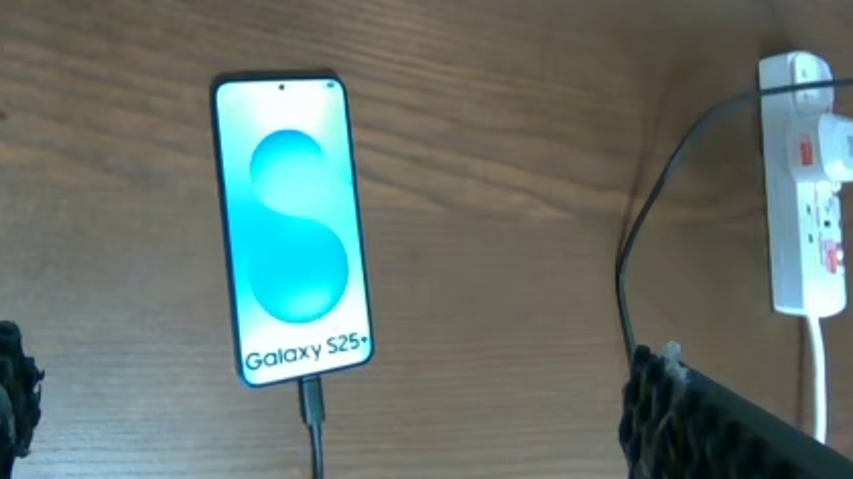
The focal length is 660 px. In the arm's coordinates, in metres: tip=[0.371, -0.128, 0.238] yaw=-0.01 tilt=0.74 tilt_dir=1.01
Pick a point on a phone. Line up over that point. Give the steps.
Phone: pixel (281, 126)
Spot straight below the gripper: (111, 300)
Gap right in the image ≈ 0.078 m
Gap up in the image ≈ 0.090 m
Image right, in the arm's axes = (cos(yaw), sin(yaw)) = (cos(-0.01), sin(-0.01)) = (1.000, -0.010)
Image up, in the arm's axes = (-sin(yaw), cos(yaw)) = (0.010, 1.000)
Move = gap right × image right + gap up × image up = 0.078 × (1.000, -0.010) + 0.090 × (0.010, 1.000) = (0.079, 0.089) m
Goal = tip + move = (0.371, -0.128) + (0.079, 0.089) = (0.450, -0.039) m
Length of the move = √(0.079² + 0.089²) = 0.119 m
Lined up before moving (within 0.02 m)? 0.119 ≥ 0.02, so no
